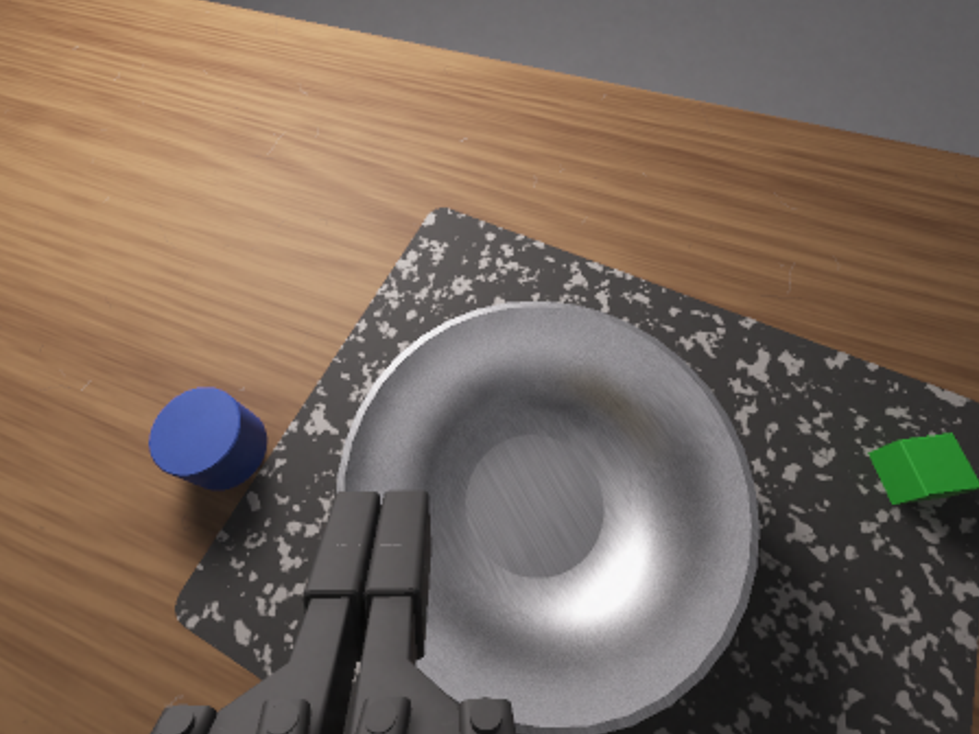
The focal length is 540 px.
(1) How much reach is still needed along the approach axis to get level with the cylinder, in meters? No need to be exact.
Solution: 0.12 meters.
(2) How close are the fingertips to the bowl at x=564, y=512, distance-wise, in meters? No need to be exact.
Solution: 0.16 meters.
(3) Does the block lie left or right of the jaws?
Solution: Right.
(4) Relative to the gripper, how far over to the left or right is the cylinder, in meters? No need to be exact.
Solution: 0.10 meters to the left.
